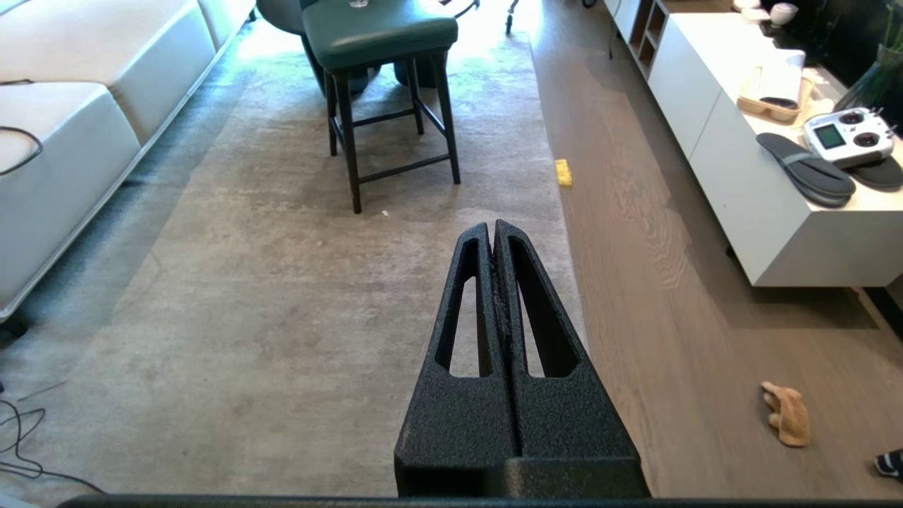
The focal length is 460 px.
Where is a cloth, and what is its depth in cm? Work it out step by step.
Pixel: (786, 413)
Edges: (781, 386), (795, 446)
Span in the image = sqrt((795 - 781)^2 + (446 - 386)^2) = 62 px
Physical span: about 14.0 cm
Depth = focal length * physical span / span in the image = 460 * 14.0 / 62 = 103.9 cm
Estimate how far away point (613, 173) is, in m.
1.789
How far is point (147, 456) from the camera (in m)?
1.093
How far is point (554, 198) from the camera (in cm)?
168.7
